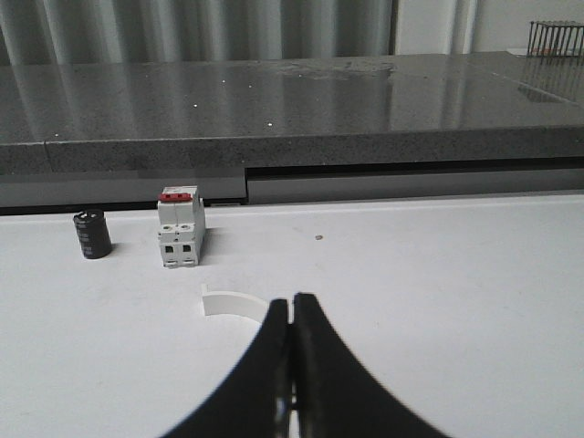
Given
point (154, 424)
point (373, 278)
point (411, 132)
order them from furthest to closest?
1. point (411, 132)
2. point (373, 278)
3. point (154, 424)

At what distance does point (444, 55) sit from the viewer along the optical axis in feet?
3.436

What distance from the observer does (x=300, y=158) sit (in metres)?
0.551

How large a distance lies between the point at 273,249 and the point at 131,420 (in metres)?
0.229

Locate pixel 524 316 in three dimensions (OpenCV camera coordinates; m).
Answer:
(0.202, 0.092, 0.389)

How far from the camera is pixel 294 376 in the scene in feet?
0.299

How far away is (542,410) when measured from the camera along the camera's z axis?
0.997 feet

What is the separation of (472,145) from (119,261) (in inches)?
17.01

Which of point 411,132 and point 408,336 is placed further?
point 411,132

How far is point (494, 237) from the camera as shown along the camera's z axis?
0.506 metres

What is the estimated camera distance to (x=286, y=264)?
1.532 feet

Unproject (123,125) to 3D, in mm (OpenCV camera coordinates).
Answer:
(-215, -108, 587)

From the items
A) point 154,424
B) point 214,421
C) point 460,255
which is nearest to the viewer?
point 214,421

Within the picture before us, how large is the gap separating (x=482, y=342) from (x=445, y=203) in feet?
0.838

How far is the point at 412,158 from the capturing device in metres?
0.559

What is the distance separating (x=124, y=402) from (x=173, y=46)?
2.880 ft

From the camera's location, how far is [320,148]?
0.547m

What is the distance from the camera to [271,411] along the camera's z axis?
2.66 inches

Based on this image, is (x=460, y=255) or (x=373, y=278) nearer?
(x=373, y=278)

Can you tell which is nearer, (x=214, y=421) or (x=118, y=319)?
(x=214, y=421)

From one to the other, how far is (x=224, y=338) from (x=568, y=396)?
25.6 cm

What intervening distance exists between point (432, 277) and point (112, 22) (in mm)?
892

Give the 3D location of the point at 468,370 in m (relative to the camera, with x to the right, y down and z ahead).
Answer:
(0.134, 0.120, 0.337)
